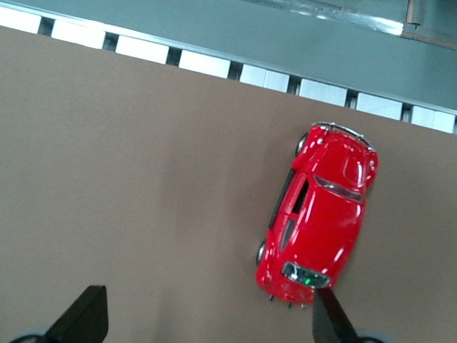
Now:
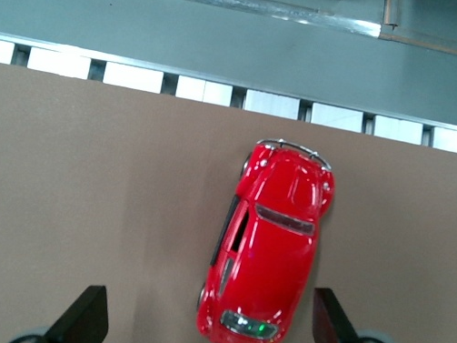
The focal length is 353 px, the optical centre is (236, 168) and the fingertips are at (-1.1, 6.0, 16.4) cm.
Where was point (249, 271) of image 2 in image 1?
[309, 229]
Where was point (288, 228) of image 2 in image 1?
[342, 196]
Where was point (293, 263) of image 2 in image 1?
[346, 224]
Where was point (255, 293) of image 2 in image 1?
[313, 249]
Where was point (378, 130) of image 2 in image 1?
[415, 119]
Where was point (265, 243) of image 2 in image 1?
[323, 207]
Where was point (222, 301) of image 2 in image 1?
[282, 256]
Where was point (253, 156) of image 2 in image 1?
[309, 136]
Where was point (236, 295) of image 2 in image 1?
[296, 250]
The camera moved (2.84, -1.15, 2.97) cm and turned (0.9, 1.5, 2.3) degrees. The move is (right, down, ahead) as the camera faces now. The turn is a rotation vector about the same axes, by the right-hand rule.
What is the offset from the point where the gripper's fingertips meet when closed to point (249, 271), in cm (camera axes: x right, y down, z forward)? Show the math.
In image 1: (309, 229)
Lens distortion: small
With the camera's turn undone = (309, 229) rotated by (-0.9, -1.5, -2.3) degrees = (302, 232)
Shift in x = 302 - 249 = 53 px
Pixels from centre = 302 - 236 = 66 px
Depth = (focal length * move right - pixels from centre * move ahead) / shift = (353 * 2.84 - 66 * 2.97) / 53 = (1002.52 - 196.02) / 53 = 806.5 / 53 = 15.2 cm
Right of the camera = (x - centre x) * depth / focal length = (249 - 236) * 15.2 / 353 = 0.6 cm
Down from the camera = (y - centre y) * depth / focal length = (271 - 168) * 15.2 / 353 = 4.4 cm
From the fingertips = (right, down, depth) - fingertips = (0.6, 4.4, 15.2) - (-1.1, 6.0, 16.4) = (1.7, -1.6, -1.2) cm
Between the fingers? maybe
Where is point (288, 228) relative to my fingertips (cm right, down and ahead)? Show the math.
In image 1: (342, 196)
Lens distortion: small
With the camera's turn undone = (342, 196) rotated by (-0.9, -1.5, -2.3) degrees = (333, 197)
Shift in x = 333 - 288 = 45 px
Pixels from centre = 333 - 236 = 97 px
Depth = (focal length * move right - pixels from centre * move ahead) / shift = (353 * 2.84 - 97 * 2.97) / 45 = (1002.52 - 288.09) / 45 = 714.43 / 45 = 15.9 cm
Right of the camera = (x - centre x) * depth / focal length = (288 - 236) * 15.9 / 353 = 2.3 cm
Down from the camera = (y - centre y) * depth / focal length = (228 - 168) * 15.9 / 353 = 2.7 cm
From the fingertips = (right, down, depth) - fingertips = (2.3, 2.7, 15.9) - (-1.1, 6.0, 16.4) = (3.4, -3.3, -0.5) cm
Between the fingers? no
